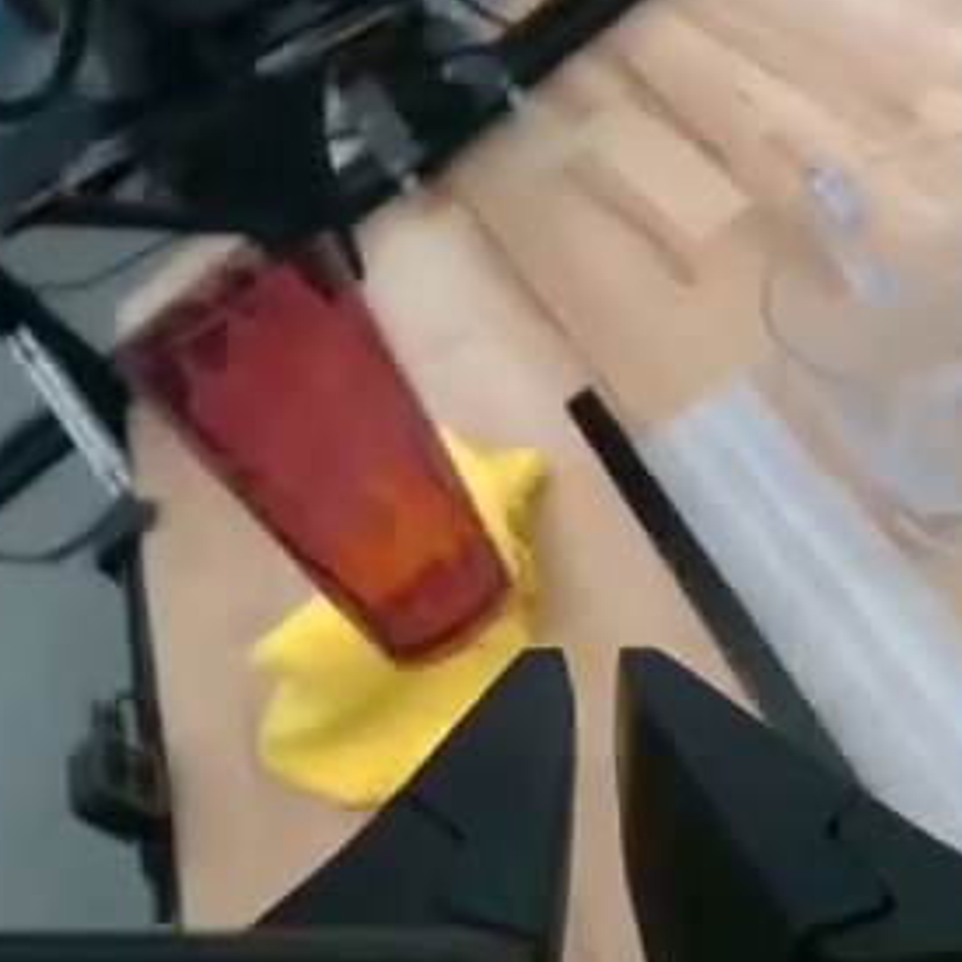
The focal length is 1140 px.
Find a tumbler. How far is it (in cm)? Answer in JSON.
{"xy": [327, 491], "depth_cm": 40.8}
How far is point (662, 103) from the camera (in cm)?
79.1
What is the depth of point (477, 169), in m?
0.875
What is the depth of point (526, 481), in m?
0.618
